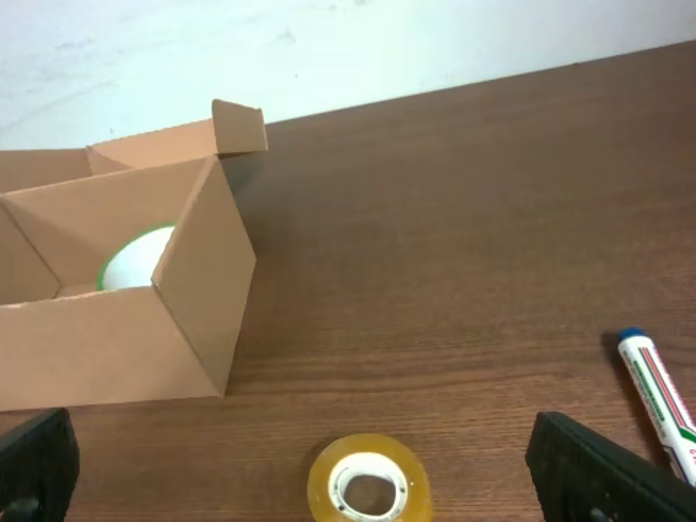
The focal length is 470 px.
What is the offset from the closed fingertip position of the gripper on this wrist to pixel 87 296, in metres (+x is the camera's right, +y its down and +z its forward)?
(-0.123, -0.016, 0.132)

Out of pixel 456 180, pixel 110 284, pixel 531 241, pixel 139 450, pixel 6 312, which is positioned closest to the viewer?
pixel 6 312

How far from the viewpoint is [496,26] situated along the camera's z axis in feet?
1.773

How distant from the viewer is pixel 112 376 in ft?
0.898

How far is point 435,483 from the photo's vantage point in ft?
0.765

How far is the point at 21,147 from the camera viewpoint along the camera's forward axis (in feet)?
2.037

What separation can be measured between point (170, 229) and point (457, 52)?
0.397m

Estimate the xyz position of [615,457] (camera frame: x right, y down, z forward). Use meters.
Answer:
(0.041, 0.030, 0.076)

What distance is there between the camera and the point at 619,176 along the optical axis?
0.391 meters

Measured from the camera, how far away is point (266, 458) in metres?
0.256

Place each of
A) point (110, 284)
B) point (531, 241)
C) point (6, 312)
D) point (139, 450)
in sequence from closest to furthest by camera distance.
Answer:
1. point (6, 312)
2. point (139, 450)
3. point (110, 284)
4. point (531, 241)

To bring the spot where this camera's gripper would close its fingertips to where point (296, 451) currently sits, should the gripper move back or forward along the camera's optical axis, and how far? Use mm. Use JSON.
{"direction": "forward", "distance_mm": 162}

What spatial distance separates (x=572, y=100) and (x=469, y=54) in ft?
0.431

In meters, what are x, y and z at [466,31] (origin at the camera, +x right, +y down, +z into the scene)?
(0.133, -0.260, 0.543)

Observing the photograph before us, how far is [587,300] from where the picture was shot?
0.303 m

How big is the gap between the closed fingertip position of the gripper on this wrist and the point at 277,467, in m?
0.177

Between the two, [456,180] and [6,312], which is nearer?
[6,312]

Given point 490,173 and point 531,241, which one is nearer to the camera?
point 531,241

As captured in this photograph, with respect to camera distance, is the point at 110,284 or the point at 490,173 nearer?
the point at 110,284

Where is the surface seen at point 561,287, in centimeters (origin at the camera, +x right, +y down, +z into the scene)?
(13.6, 1.7, 31.4)

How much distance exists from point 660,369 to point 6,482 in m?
0.271

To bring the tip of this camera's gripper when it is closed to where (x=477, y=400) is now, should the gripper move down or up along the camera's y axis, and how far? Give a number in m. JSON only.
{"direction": "down", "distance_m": 0.042}

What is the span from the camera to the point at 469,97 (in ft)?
1.812

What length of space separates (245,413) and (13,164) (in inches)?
12.03

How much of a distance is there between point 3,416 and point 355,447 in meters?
0.255

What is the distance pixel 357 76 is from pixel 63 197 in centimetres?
36.8

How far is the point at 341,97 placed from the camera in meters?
0.590
